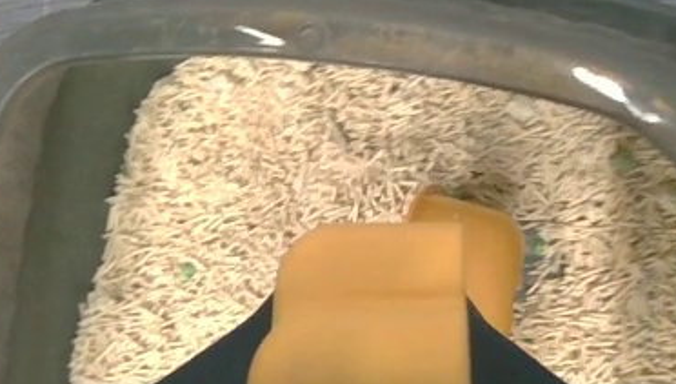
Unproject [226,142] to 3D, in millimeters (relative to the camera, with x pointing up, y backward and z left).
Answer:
(19, -307, 42)

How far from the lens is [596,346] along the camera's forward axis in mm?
255

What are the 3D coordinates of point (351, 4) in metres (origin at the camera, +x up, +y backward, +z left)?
(0.045, -0.189, -0.004)

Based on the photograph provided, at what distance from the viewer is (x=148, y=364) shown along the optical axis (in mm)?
309

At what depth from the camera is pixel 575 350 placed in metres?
0.257

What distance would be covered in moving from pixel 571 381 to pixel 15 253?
18.9cm

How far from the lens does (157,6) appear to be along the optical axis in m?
0.203

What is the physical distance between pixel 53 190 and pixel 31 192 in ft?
0.047

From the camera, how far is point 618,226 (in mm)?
253

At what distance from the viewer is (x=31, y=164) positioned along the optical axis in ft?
0.865

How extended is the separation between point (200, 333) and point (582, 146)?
0.519 ft

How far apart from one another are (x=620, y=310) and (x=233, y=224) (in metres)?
0.144

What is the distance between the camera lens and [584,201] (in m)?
0.257

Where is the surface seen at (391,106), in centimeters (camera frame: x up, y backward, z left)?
(3.0, -27.8, -2.0)

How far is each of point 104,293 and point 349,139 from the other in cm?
11.5

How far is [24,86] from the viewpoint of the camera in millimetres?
221

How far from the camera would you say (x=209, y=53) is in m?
0.200

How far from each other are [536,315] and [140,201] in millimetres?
157
